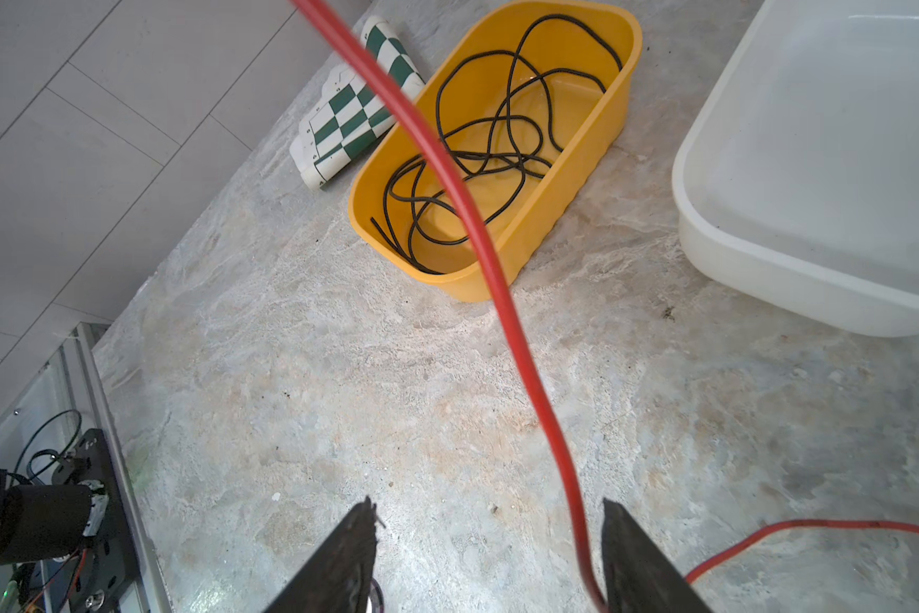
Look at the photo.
The Euclidean distance from the gripper fingertips to the white tub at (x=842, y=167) is 310 mm.
Relative to the gripper's fingertips, the yellow bin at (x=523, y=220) is positioned 27 mm to the right, 38 mm up and 175 mm forward.
